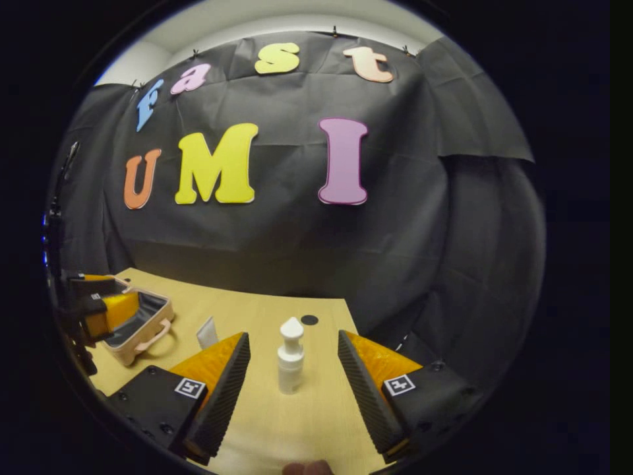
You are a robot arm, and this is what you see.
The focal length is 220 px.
In this image, the depth of the surface at column 182, row 334 is roughly 19.0 in.
Of the surface at column 286, row 409 and the surface at column 248, row 266, the camera is farther from the surface at column 248, row 266.
The camera is separated from the surface at column 186, row 238 by 29.3 in.
Relative to the camera, the surface at column 224, row 253 sits at a depth of 29.7 in.
When the surface at column 158, row 358 and the surface at column 251, row 240 are compared by camera distance, the farther is the surface at column 251, row 240.
